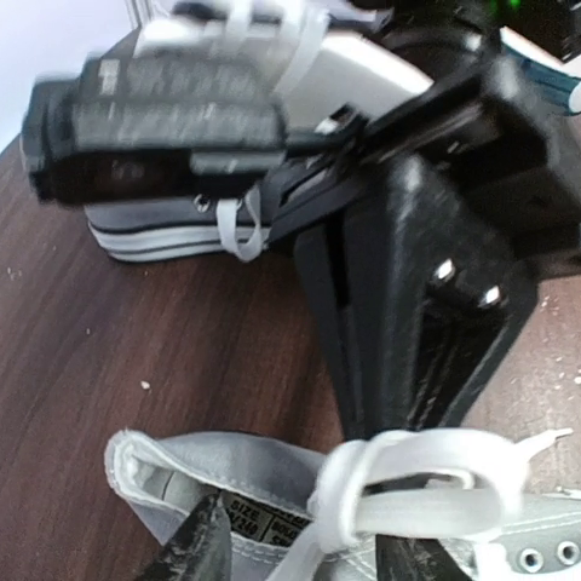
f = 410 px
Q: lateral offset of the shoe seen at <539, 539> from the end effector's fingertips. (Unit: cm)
8.5 centimeters right
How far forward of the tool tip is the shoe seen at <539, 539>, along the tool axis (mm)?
around 5 millimeters
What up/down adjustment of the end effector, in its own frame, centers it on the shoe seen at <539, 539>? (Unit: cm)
3.7 centimeters down
